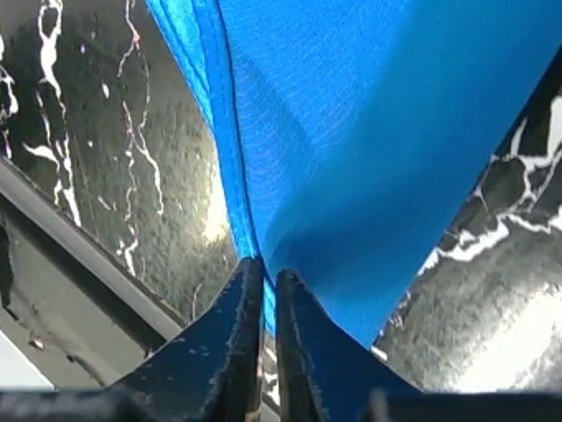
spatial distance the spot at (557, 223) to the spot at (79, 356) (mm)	277
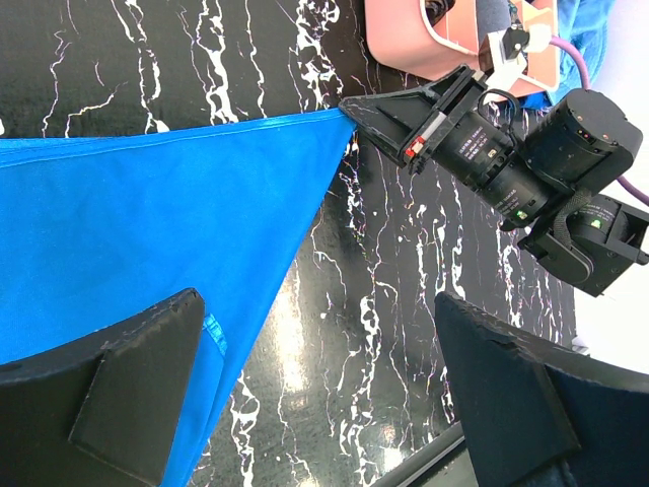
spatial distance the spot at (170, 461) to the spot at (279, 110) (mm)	297
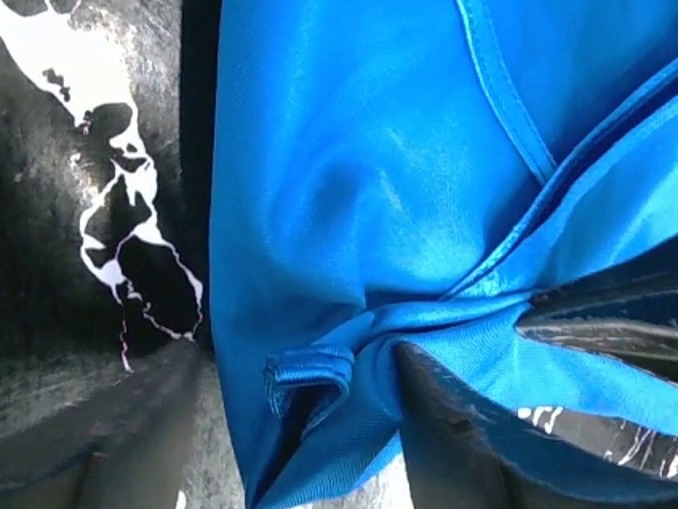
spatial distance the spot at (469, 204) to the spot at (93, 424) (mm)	120
